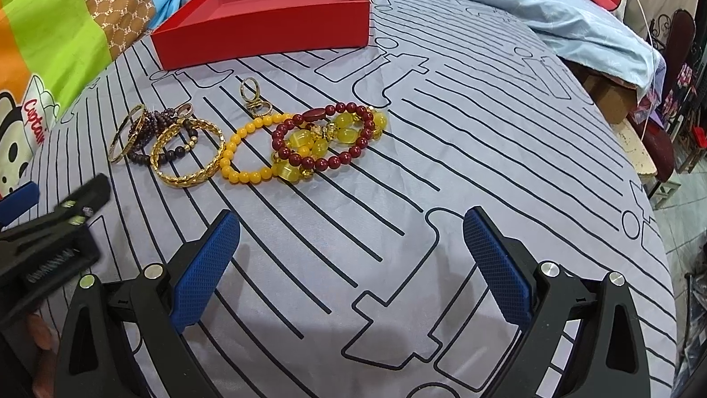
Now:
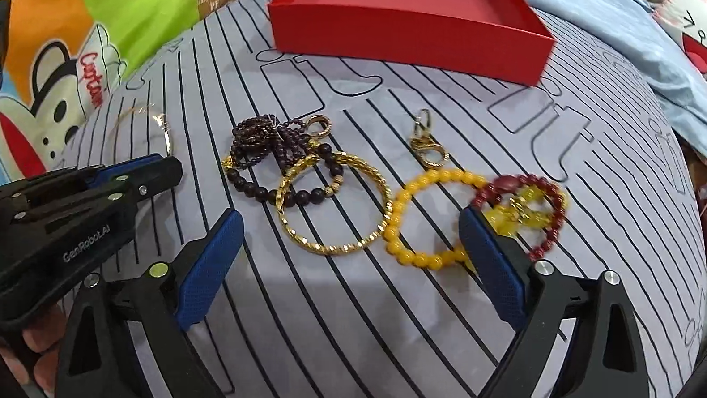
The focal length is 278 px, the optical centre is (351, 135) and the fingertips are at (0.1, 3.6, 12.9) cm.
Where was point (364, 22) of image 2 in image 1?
[214, 31]
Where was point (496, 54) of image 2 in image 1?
[323, 28]
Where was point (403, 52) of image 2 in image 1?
[249, 47]
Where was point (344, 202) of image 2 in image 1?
[197, 152]
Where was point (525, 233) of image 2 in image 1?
[337, 146]
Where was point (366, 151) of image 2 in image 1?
[215, 119]
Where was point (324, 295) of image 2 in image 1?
[182, 214]
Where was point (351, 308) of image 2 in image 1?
[197, 218]
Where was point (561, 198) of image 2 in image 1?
[371, 115]
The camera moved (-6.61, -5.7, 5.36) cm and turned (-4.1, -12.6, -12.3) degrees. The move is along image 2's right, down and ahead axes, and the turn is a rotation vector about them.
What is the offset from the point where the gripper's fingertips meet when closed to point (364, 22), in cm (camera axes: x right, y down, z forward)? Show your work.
In image 1: (214, 31)
Lens distortion: too large to triangulate
Depth ≈ 20.2 cm
Right of the camera ≈ 1.0 cm
Down from the camera ≈ -8.8 cm
From the fingertips = (right, down, depth) - fingertips = (1.0, -8.8, 20.2) - (0.1, 3.6, 12.9) = (0.9, -12.4, 7.3) cm
If I closed now, would that point be between the fingertips? no
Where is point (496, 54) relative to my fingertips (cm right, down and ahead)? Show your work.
In image 1: (323, 28)
Lens distortion: too large to triangulate
Depth ≈ 19.4 cm
Right of the camera ≈ 11.6 cm
Down from the camera ≈ -6.5 cm
From the fingertips = (right, down, depth) - fingertips = (11.6, -6.5, 19.4) - (0.1, 3.6, 12.9) = (11.5, -10.1, 6.5) cm
If I closed now, would that point be between the fingertips? no
